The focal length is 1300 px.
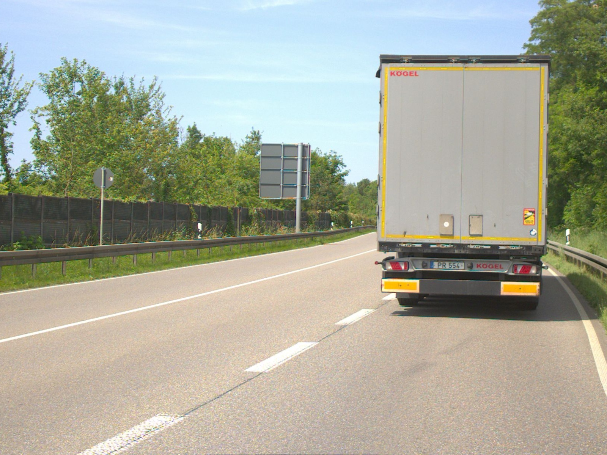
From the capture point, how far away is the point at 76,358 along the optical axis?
14.0 meters

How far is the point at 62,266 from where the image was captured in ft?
101

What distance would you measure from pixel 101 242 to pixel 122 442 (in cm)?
2872

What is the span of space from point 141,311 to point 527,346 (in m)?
7.13

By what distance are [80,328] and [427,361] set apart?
5714 millimetres

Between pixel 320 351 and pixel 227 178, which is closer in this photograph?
pixel 320 351

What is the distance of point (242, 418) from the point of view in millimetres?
9787

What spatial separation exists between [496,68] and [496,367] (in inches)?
265

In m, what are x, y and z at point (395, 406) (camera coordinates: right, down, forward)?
(0.76, 1.47, 10.72)

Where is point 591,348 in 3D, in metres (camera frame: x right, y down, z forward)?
(3.56, 1.49, 16.15)

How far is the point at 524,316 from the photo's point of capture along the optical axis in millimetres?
21292

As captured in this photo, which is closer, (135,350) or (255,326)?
(135,350)

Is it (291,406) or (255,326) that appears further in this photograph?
(255,326)

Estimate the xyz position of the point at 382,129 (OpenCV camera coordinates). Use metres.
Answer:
(1.18, -1.46, 19.45)

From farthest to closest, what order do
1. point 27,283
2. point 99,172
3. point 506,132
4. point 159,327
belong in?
point 99,172
point 27,283
point 506,132
point 159,327

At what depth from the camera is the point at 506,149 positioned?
62.9ft

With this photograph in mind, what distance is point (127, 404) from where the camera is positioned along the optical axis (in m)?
10.5

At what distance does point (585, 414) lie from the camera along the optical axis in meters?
10.6

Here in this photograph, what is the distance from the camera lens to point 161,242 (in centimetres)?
3810

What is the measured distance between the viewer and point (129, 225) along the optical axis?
3990 centimetres

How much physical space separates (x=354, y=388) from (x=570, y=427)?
2415 mm

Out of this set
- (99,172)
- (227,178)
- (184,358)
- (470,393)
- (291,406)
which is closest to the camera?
(291,406)

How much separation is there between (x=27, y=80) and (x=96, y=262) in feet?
60.2
